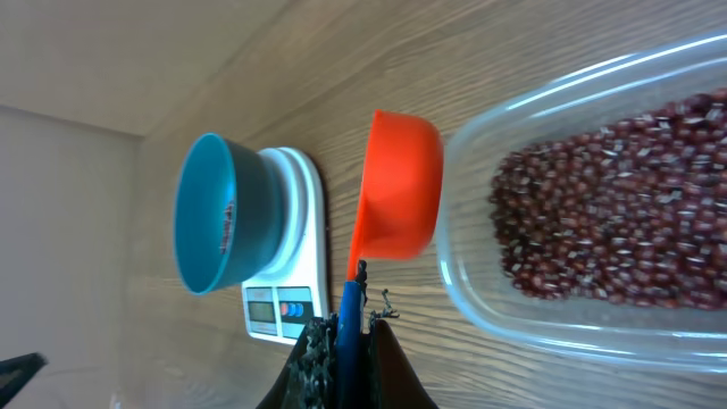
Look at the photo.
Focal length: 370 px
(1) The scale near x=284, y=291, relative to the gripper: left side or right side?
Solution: left
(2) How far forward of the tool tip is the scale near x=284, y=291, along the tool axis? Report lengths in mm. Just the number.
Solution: 253
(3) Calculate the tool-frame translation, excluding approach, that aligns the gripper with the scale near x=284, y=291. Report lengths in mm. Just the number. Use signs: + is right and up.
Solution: (-85, -183)
